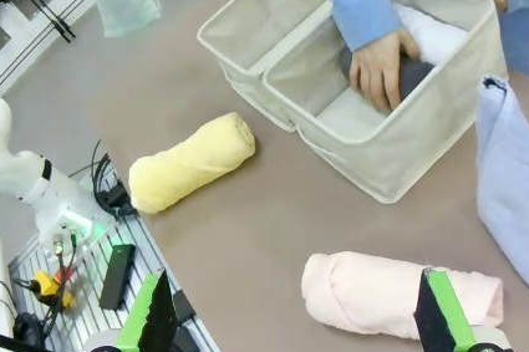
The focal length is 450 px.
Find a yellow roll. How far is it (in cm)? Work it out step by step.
Position in the image: (164, 177)
Edge pixels: (130, 195), (250, 131)
Size in the image = √((250 - 130)² + (195 - 131)²) = 136 px
Actual size ≈ 22.8 cm
Depth = focal length × actual size / size in the image = 450 × 22.8 / 136 = 75.4 cm
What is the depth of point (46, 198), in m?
0.943
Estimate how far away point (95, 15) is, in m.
3.832
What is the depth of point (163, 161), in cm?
72.3
